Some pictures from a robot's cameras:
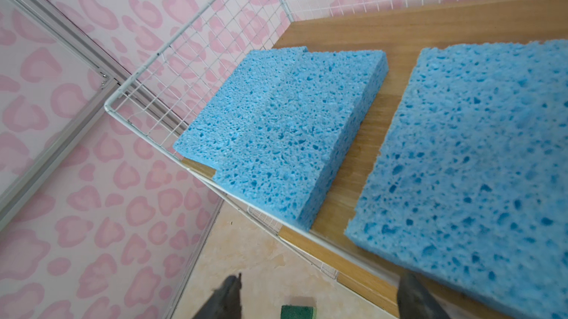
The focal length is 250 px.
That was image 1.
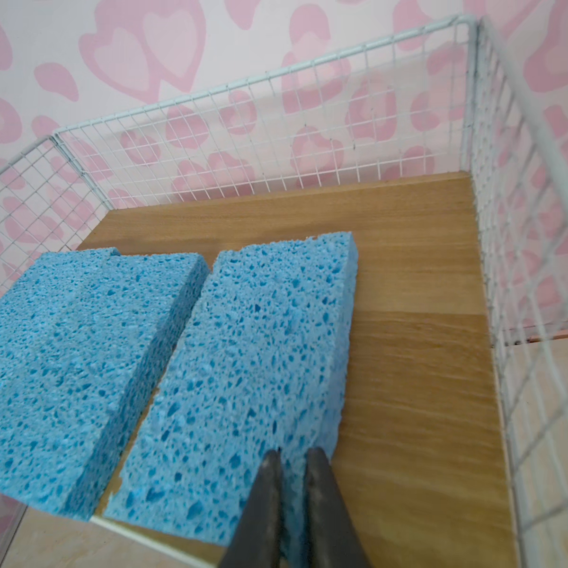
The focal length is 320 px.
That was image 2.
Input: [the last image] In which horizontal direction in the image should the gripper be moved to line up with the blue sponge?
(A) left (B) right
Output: (A) left
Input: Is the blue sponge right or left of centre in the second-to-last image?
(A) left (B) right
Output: (B) right
